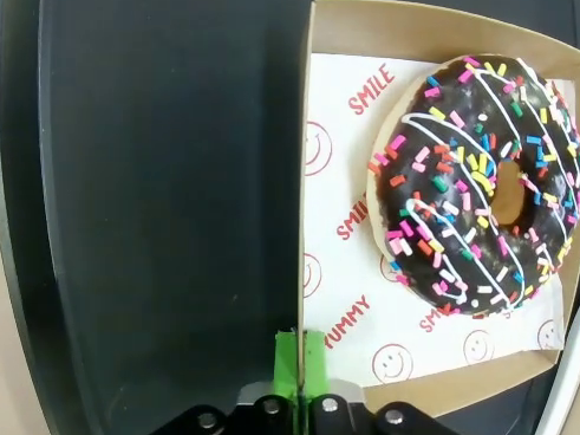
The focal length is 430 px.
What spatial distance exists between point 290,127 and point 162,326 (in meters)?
0.085

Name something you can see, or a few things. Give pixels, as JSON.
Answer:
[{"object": "small brown cardboard dish", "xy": [313, 158]}]

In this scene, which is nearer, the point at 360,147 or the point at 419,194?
the point at 419,194

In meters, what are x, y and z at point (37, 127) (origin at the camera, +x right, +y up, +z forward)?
(-0.083, 0.030, 0.122)

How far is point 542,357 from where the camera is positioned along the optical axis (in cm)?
16.2

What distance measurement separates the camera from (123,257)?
140 millimetres

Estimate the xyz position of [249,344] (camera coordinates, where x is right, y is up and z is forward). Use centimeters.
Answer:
(-1.5, -4.9, 15.9)

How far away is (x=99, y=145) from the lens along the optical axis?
0.426 feet

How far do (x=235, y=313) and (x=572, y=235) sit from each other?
0.130 m

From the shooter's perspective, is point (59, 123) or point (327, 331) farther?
point (327, 331)

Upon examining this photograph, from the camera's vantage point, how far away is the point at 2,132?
4.34 inches

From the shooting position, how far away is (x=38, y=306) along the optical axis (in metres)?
0.128

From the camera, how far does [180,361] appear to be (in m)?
0.153

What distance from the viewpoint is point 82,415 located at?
145 millimetres

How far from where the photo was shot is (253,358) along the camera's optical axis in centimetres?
16.1

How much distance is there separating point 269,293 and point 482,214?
8.1 centimetres

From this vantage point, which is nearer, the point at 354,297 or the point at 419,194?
the point at 419,194
